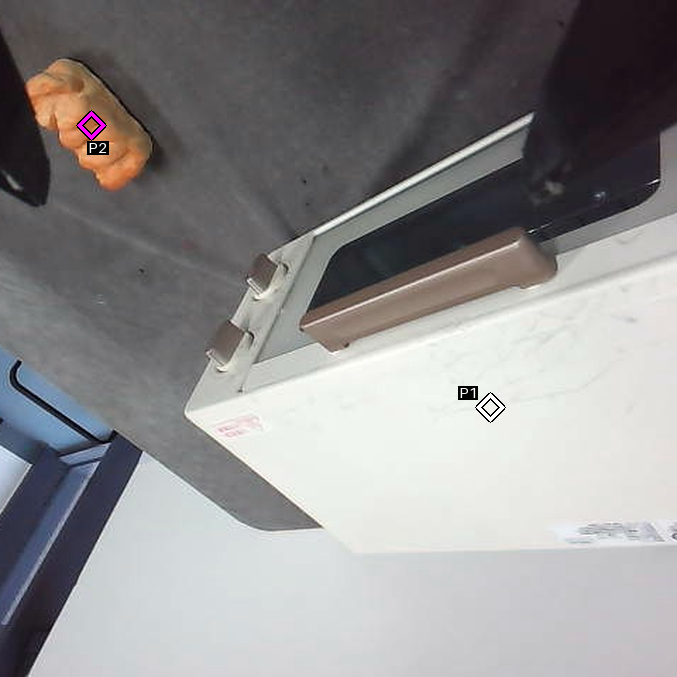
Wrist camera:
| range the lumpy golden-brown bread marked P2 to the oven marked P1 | 37 cm |
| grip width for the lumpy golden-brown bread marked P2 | 6 cm |
